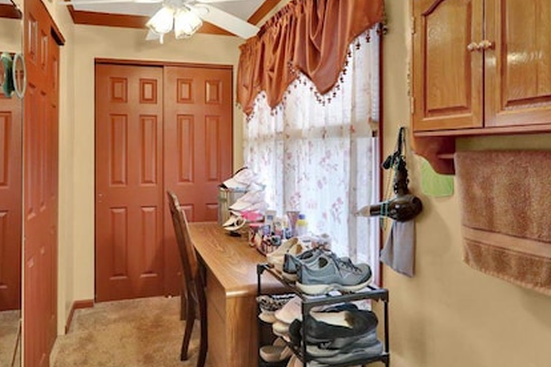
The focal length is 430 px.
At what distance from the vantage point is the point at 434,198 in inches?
63.8

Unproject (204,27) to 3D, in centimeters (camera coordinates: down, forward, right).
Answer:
(-146, 392, -67)

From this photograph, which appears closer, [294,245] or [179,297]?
[294,245]

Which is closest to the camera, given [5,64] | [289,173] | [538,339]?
[538,339]

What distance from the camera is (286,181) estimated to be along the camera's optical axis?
2964 mm

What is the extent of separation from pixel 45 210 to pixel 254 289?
1403 mm

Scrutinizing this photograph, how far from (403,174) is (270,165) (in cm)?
172

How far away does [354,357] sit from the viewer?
158cm

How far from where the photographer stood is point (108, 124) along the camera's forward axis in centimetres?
379

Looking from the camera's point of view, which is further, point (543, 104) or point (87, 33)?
point (87, 33)

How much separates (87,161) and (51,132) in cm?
111

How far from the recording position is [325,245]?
2007mm

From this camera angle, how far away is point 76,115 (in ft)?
11.9

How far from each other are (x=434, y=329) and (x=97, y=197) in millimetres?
3098

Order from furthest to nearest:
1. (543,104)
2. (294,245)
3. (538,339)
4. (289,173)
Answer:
1. (289,173)
2. (294,245)
3. (538,339)
4. (543,104)

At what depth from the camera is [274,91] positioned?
9.33 ft

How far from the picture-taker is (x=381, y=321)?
191 centimetres

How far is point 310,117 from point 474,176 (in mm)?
1399

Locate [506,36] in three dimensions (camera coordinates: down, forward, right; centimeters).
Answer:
(-36, 107, 55)

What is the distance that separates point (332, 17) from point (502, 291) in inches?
54.3

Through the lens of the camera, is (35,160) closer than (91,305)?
Yes

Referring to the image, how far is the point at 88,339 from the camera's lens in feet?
10.2

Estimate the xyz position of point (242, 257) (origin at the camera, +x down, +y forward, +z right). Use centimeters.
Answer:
(42, 248, -19)
